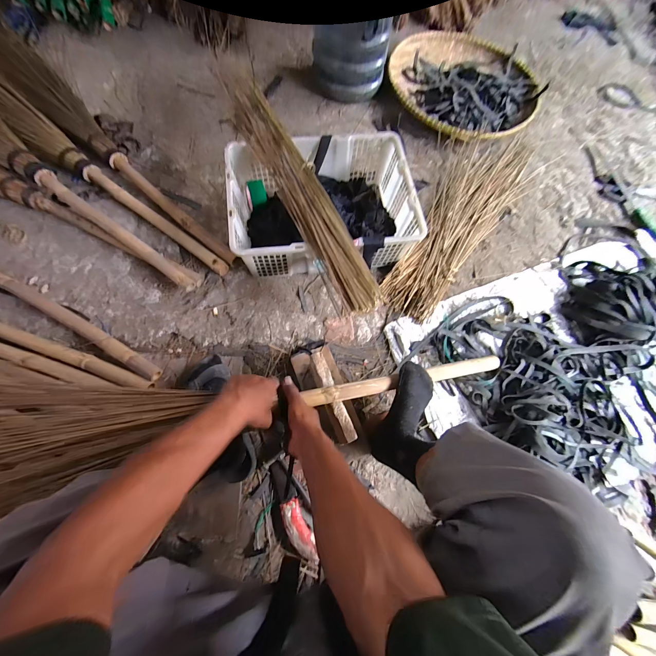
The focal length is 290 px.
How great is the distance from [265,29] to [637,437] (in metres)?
1.78

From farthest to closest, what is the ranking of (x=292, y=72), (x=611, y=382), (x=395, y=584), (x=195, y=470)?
(x=292, y=72)
(x=611, y=382)
(x=195, y=470)
(x=395, y=584)

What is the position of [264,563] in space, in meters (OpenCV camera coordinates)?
(-0.127, 0.469, 0.584)

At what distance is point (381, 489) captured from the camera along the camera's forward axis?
651 mm

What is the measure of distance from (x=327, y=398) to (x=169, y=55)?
141.7cm

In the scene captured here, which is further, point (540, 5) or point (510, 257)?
point (540, 5)

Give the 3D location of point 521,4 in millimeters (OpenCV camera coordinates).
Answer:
(803, -1344, 1217)

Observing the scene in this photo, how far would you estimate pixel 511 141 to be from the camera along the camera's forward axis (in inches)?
38.88

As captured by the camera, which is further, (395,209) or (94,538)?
(395,209)

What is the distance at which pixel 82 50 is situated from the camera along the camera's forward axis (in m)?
1.11

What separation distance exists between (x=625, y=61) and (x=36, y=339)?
7.089 feet

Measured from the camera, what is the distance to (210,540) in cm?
59.1

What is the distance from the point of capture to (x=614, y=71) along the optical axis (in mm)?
1111

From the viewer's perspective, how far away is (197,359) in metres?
0.73

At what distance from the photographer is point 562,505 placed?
0.26 metres

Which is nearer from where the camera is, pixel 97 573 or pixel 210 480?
pixel 97 573

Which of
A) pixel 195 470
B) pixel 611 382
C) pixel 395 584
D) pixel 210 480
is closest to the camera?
pixel 395 584

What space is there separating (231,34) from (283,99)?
378mm

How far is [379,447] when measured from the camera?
624 millimetres

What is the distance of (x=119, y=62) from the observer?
1.11 m

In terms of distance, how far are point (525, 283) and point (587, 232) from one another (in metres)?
0.27

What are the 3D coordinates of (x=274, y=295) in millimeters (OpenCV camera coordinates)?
(-145, -89, 796)

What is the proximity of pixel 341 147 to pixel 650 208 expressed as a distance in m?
0.94
